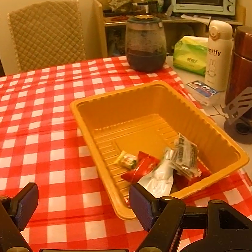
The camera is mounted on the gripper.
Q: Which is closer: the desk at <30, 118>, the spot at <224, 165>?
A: spot at <224, 165>
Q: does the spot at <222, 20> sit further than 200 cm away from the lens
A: No.
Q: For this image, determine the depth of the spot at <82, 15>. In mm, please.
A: 1345
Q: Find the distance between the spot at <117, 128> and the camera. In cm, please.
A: 46.2
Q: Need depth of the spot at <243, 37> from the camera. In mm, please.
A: 411
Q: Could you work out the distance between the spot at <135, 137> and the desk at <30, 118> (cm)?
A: 25.9
